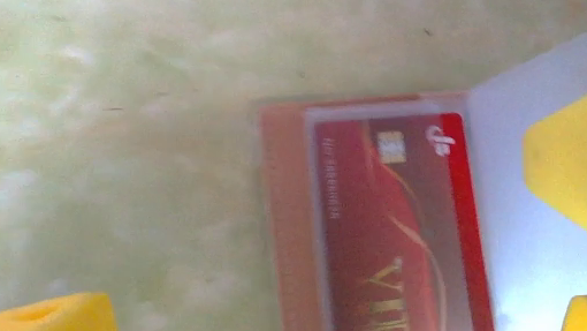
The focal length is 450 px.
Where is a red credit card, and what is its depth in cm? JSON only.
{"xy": [408, 309], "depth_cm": 14.9}
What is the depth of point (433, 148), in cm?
16.0
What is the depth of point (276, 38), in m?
0.171
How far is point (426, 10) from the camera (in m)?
0.181
